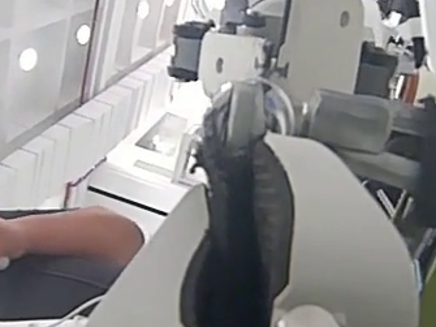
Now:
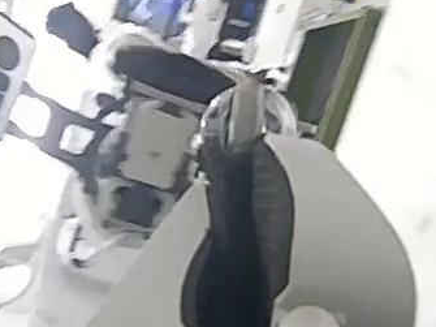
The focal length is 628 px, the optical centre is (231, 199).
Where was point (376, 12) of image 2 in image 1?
out of view
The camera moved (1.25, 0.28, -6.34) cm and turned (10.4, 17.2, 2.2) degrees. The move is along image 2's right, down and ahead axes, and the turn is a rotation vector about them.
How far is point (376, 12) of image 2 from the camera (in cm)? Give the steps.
Match in image 1: out of view, so can't triangulate
Depth by eye: about 78.8 cm
